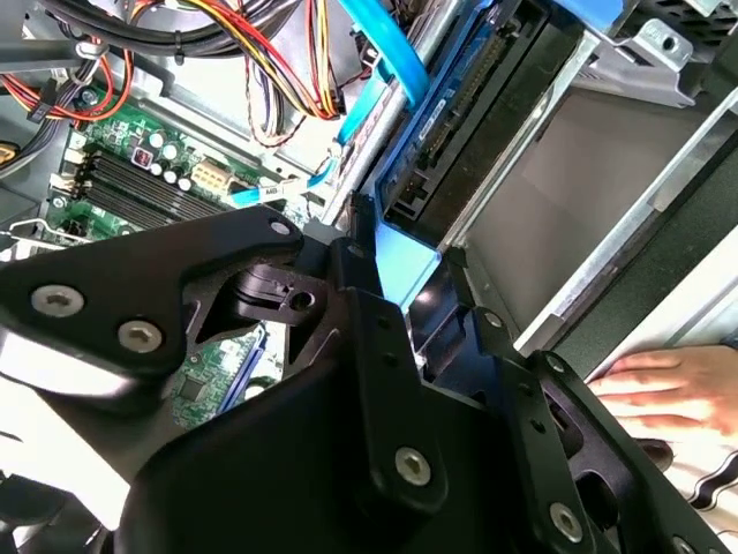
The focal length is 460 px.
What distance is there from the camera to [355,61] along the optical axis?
0.261m

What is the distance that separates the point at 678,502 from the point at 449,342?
5.9 cm

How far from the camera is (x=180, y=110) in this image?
0.906ft

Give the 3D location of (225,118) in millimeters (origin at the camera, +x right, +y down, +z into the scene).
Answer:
(-87, -96, 279)

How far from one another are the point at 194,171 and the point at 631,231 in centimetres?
23.4

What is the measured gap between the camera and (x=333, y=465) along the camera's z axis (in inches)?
2.60

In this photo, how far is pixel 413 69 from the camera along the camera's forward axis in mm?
136

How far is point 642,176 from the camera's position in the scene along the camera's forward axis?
0.486 feet

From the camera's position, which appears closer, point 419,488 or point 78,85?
point 419,488

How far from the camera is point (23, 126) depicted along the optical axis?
27.9cm

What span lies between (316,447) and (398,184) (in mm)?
89

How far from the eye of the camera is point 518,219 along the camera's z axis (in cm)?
24.7

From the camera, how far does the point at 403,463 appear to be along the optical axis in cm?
6.3

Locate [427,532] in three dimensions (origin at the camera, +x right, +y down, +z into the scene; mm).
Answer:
(8, 35, 62)

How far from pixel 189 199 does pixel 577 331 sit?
0.769 feet

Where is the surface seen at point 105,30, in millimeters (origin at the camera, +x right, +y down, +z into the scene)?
(-113, -105, 194)

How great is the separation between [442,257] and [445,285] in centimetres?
1.2

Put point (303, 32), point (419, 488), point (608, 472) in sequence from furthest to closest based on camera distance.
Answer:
point (303, 32) > point (608, 472) > point (419, 488)

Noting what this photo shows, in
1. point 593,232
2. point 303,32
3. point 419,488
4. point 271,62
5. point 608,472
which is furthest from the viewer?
point 303,32

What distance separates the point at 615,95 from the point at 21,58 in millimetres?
266

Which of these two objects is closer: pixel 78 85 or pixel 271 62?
pixel 271 62

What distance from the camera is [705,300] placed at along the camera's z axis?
0.344m

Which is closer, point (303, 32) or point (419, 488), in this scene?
point (419, 488)
